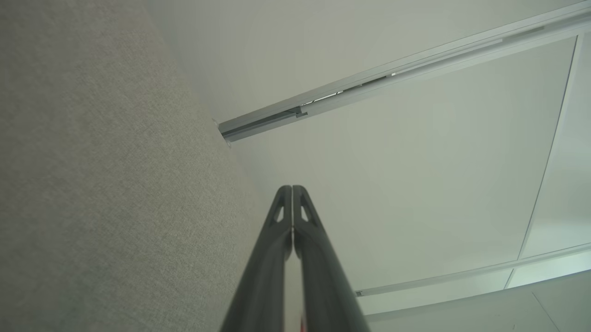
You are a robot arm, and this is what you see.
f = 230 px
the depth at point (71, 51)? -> It's roughly 16.1 centimeters from the lens.
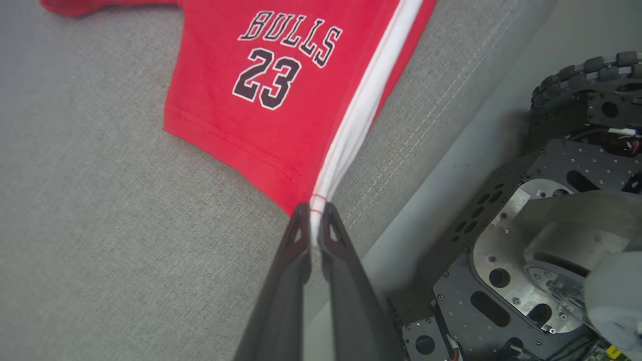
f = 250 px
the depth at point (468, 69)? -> It's roughly 16.3 centimeters from the lens.
